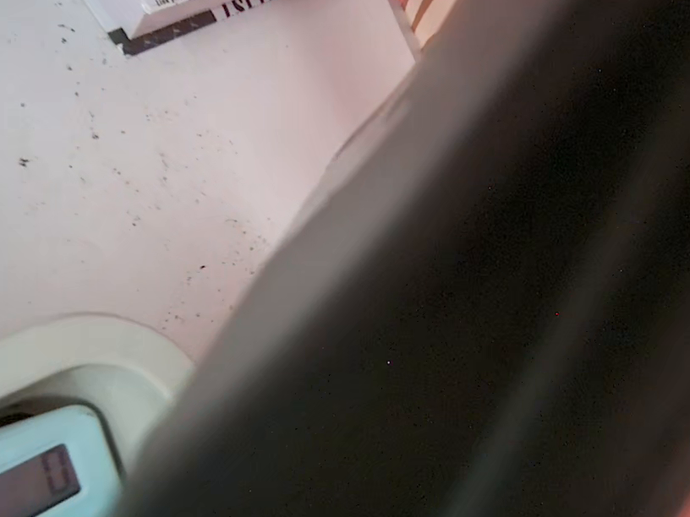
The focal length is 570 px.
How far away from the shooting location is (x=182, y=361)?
166 mm

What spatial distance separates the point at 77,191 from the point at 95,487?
0.521ft

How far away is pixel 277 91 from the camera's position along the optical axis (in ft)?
1.266

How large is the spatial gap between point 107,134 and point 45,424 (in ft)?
0.577

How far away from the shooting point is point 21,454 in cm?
17.6

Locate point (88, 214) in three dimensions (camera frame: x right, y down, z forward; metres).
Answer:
(-0.121, -0.018, 0.305)

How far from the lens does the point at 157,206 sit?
1.067 ft

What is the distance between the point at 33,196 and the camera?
0.967 feet

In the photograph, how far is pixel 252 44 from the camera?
381 millimetres

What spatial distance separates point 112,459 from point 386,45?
0.353 meters

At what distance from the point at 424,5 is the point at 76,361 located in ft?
1.397

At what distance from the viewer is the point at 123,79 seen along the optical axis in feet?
1.088

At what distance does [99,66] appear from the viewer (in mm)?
326

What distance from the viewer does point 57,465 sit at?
7.27 inches

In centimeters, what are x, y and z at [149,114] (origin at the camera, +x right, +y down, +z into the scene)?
(-10.1, -7.0, 33.5)

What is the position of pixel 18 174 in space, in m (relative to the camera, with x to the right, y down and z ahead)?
(-0.145, -0.034, 0.293)
